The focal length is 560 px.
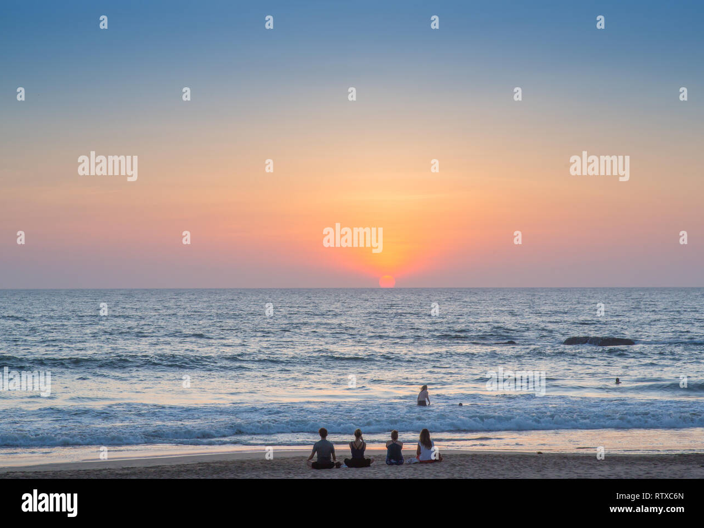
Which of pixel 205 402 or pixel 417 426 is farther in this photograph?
pixel 205 402

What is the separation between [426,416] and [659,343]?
4342 centimetres

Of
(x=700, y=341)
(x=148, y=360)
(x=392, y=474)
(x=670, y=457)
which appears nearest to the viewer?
(x=392, y=474)

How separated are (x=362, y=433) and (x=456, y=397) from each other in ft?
27.6

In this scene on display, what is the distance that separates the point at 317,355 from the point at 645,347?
3171cm

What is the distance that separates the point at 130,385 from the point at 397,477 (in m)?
24.8

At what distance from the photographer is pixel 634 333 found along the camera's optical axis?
66.9 m

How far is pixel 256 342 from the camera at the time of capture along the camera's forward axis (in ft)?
191

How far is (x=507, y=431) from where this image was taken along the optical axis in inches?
908

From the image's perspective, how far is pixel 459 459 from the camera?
663 inches

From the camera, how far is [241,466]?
53.0 feet

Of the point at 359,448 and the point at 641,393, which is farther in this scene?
the point at 641,393

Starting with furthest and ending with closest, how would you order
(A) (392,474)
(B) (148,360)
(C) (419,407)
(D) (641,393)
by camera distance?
(B) (148,360) > (D) (641,393) > (C) (419,407) > (A) (392,474)

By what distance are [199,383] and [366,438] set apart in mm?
16869

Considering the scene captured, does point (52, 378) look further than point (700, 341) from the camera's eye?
No

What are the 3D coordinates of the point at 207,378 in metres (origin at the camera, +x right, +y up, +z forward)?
(-9.55, -7.58, 37.11)

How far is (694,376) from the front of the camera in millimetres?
37308

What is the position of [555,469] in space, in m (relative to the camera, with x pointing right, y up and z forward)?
(5.40, -5.47, 14.93)

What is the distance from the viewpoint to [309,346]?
181 feet

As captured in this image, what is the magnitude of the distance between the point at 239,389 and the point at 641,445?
21.6 m

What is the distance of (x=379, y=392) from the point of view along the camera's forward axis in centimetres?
3198

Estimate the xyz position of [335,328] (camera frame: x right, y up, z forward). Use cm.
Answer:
(-222, -864, 7525)

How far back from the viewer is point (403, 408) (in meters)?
26.3
